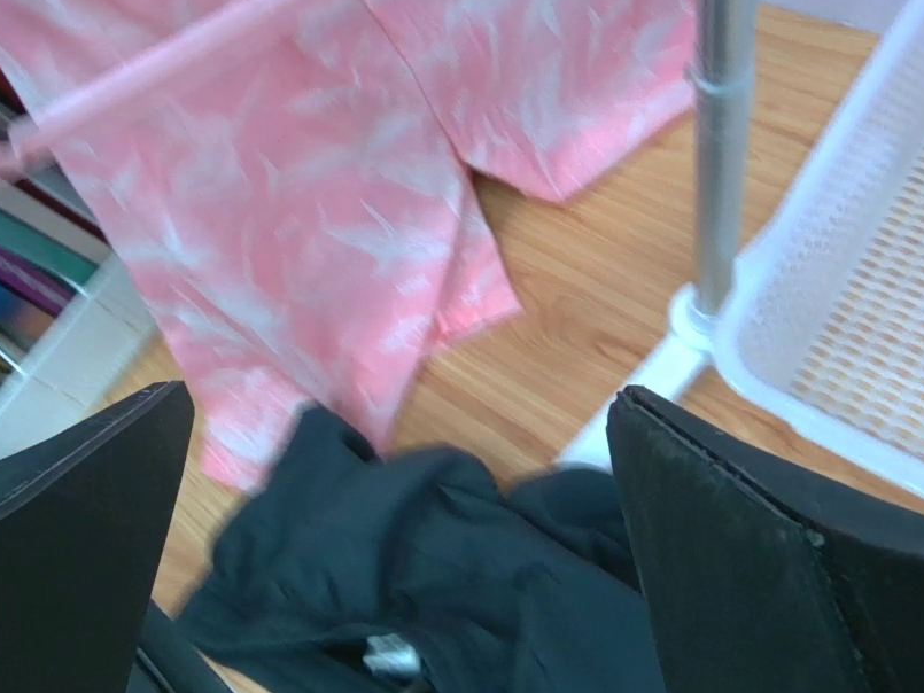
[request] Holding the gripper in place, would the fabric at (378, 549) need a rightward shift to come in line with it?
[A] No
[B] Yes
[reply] B
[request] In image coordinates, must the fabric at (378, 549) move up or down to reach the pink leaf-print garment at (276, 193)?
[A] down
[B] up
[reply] B
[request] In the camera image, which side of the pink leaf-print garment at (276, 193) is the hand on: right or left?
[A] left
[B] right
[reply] B
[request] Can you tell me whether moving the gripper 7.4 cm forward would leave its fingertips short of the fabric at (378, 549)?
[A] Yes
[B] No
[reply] A
